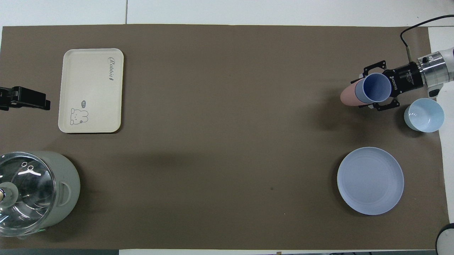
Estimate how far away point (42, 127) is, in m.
0.86
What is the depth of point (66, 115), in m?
0.85
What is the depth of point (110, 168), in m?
0.84
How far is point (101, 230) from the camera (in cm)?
81.2
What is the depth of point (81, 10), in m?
0.91
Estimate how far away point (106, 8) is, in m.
0.92
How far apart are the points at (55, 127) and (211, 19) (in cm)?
68.3
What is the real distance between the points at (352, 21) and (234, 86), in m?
0.51
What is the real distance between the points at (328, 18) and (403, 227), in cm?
77.8
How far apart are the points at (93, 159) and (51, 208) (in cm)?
19.4
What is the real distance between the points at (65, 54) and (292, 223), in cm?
100.1
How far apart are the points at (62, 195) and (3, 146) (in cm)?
34.8
